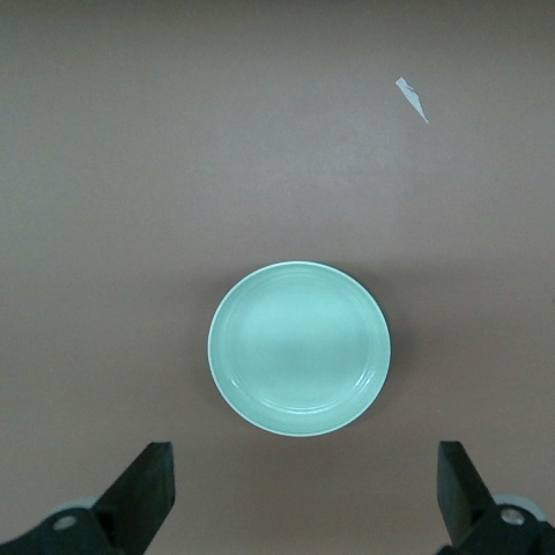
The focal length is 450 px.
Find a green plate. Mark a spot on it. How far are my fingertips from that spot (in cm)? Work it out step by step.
Where the fingertips would meet: at (307, 451), depth ≈ 16.4 cm
Green plate: at (300, 341), depth ≈ 50.5 cm
Forward = object depth − fingertip depth = 50.5 − 16.4 = 34.1 cm
Right of the fingertips ≈ -2.9 cm
Down from the fingertips ≈ 0.4 cm
Straight-line distance = √(forward² + right² + down²) = √(34.1² + (-2.9)² + 0.4²) = 34.2 cm
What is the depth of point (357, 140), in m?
0.47
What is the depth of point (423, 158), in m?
0.48
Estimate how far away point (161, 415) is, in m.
0.53
